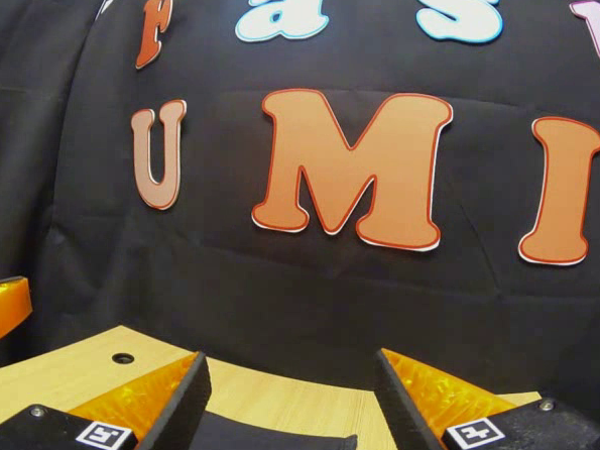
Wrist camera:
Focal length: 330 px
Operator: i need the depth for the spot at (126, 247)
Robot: 0.768 metres
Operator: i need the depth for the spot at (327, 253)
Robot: 0.576 metres
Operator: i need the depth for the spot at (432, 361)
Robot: 0.548 metres
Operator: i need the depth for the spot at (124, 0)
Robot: 0.662 metres
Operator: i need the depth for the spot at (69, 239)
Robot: 0.765 metres
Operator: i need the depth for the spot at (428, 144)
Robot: 0.489 metres
